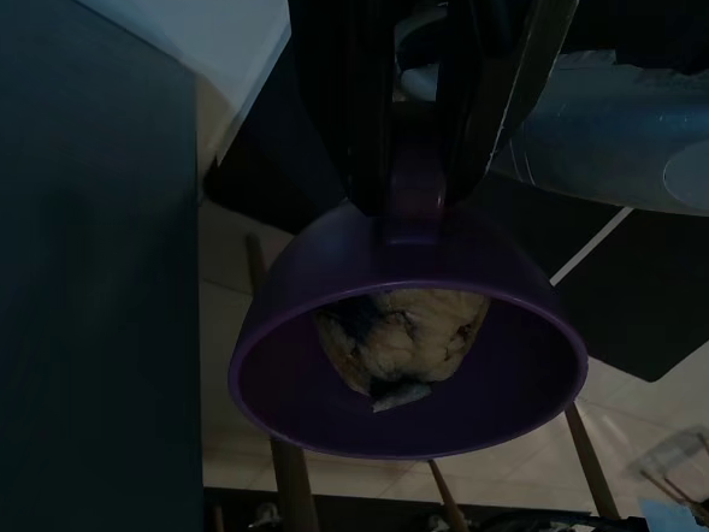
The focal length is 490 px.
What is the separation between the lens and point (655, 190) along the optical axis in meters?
0.285

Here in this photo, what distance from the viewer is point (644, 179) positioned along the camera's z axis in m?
0.285

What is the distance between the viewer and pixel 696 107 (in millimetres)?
252

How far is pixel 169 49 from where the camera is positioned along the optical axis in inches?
29.82

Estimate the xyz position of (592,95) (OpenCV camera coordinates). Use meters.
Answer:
(0.148, -0.106, 0.299)

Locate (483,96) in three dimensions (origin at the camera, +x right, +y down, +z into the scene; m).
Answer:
(0.019, -0.025, 0.070)

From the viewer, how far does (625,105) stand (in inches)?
11.08

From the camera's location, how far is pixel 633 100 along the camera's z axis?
27.8 centimetres

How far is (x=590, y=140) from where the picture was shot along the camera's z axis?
30.2 centimetres

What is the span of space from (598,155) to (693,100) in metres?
0.057

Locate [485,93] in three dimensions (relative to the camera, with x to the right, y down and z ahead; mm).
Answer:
(19, -25, 70)

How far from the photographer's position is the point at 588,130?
0.301 meters

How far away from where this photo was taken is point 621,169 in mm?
293
